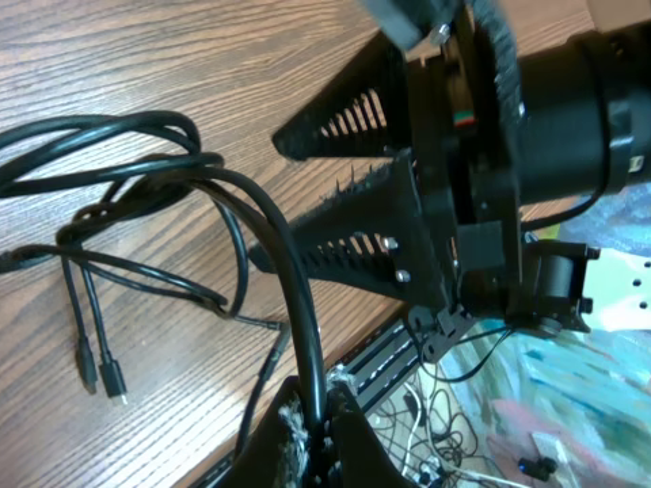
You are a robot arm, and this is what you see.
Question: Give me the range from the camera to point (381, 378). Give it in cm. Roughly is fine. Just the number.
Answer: 45

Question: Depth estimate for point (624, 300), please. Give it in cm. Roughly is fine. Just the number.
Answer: 35

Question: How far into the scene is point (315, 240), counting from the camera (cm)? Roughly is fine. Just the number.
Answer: 16

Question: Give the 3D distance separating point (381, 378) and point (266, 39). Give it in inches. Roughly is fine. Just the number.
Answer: 14

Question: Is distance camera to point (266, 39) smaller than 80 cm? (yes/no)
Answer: yes

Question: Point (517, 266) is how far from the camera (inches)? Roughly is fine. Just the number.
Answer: 6

